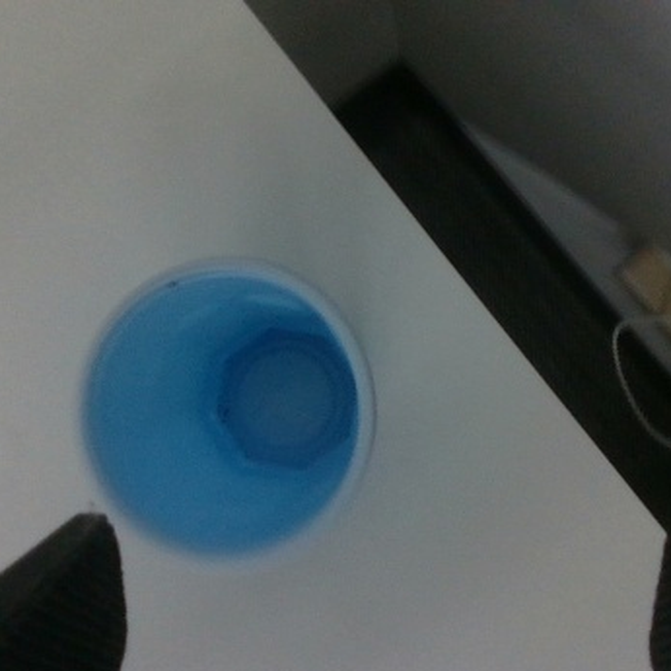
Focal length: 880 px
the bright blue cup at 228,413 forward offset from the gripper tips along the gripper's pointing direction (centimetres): 14.7
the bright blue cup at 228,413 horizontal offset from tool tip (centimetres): left 4.0
